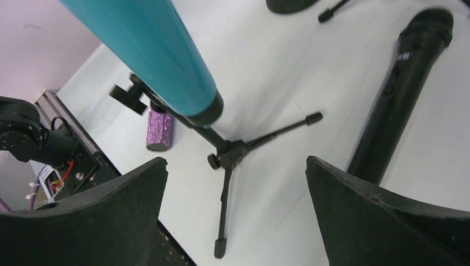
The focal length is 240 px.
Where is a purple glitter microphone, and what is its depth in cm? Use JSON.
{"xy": [160, 130], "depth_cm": 37.6}
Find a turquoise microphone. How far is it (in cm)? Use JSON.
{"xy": [155, 50], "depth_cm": 9.8}
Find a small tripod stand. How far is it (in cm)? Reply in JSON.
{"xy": [230, 152], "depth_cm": 29.4}
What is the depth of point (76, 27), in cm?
65.3
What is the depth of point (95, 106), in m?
0.54
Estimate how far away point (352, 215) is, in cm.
9.1
